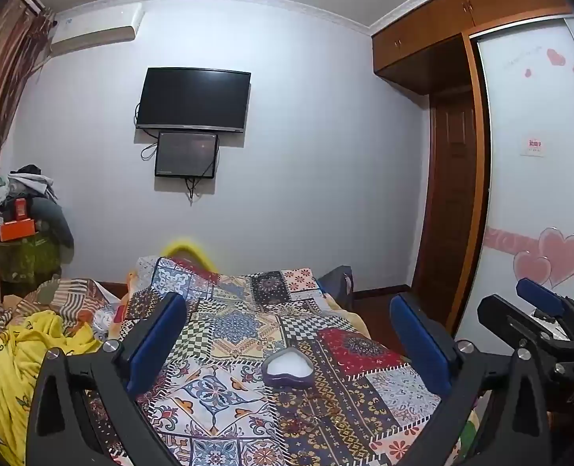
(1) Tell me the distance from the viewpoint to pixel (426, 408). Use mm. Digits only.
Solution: 294
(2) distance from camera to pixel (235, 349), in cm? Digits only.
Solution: 48.1
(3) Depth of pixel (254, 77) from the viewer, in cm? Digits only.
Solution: 145.4
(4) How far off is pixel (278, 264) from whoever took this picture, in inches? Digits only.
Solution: 70.4
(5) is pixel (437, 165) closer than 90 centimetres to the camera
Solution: no
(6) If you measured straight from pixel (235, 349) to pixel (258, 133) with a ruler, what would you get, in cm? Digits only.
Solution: 142.5
